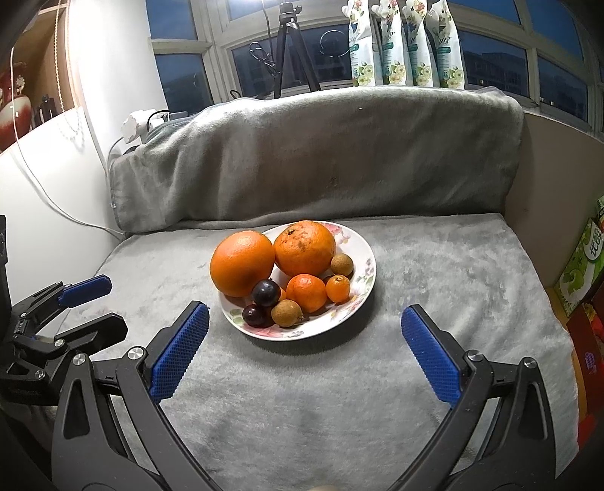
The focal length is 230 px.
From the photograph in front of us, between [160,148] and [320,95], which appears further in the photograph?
[160,148]

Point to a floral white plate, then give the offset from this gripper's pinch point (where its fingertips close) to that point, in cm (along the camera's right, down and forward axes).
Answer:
(364, 257), offset (6.7, -1.5, 12.4)

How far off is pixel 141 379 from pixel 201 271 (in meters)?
0.295

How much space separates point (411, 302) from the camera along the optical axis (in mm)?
220

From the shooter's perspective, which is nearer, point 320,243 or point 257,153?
point 320,243

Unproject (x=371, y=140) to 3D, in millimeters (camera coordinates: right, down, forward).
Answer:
(92, -133, 286)

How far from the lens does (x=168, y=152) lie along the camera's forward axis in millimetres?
335

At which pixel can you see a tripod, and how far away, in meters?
(304,55), 0.302 meters

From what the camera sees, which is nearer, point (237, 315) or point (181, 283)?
point (237, 315)

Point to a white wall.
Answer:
[44, 236]

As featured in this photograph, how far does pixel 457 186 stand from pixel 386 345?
25.7 centimetres

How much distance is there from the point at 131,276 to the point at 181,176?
0.217 m

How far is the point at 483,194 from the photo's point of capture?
28.1 centimetres

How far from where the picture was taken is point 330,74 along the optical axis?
1.164m

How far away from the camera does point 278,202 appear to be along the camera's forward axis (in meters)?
0.381

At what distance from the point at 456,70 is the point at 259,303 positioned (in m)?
0.533

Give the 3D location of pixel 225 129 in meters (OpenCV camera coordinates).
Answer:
(-0.119, -0.166, 0.314)

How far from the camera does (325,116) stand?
27.8 cm

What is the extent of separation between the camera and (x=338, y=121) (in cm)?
27.8

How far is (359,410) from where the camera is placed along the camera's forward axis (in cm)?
14.5

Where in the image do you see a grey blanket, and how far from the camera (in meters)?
(340,397), 0.158 meters
